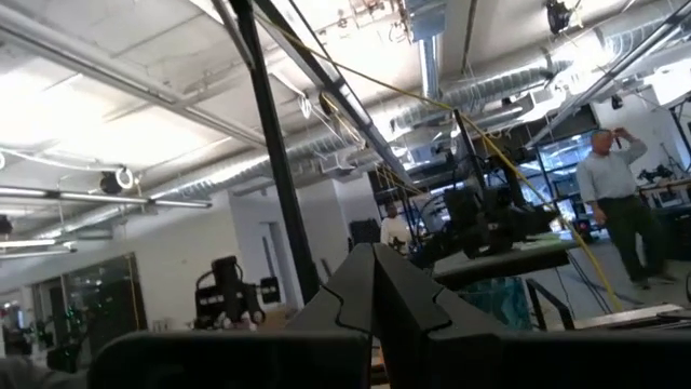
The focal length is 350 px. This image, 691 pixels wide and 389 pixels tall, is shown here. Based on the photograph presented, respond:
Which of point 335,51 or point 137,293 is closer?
point 335,51

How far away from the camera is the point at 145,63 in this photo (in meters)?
2.799

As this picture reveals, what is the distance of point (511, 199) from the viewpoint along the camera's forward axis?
71.2 cm

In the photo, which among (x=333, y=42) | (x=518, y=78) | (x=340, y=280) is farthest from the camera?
(x=518, y=78)

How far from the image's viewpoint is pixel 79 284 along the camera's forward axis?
499.6 centimetres

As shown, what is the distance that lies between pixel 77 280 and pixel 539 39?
6.907m

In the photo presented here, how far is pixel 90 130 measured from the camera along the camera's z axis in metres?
3.424

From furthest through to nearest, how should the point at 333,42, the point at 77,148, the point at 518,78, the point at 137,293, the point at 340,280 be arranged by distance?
1. the point at 137,293
2. the point at 518,78
3. the point at 77,148
4. the point at 333,42
5. the point at 340,280

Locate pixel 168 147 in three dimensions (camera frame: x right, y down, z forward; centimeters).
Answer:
(-206.7, -59.8, 416.9)

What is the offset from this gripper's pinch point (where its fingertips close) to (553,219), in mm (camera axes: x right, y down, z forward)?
(361, 21, 505)

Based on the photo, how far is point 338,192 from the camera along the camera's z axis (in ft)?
18.116

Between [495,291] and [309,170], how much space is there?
16.432ft

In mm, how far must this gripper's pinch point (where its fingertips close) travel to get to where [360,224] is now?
5116

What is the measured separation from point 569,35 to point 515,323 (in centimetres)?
460.5

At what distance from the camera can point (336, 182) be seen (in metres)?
5.565

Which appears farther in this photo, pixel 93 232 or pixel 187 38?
pixel 93 232

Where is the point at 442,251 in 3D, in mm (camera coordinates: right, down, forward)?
(217, 116, 763)

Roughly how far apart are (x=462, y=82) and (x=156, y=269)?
4.833m

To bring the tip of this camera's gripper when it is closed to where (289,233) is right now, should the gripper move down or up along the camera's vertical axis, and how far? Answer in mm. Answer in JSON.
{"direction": "down", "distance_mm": 67}

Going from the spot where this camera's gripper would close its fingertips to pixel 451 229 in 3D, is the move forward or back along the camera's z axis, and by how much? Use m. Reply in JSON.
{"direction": "forward", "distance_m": 0.634}

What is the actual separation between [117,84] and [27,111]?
37.78 inches

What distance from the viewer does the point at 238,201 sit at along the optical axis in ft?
17.477

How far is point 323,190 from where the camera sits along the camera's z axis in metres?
5.549

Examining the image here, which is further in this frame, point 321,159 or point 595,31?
point 321,159

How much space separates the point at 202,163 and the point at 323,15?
9.120 ft

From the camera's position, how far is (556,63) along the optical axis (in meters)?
4.008

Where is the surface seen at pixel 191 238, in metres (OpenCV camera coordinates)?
(-2.196, 0.590, 5.103)
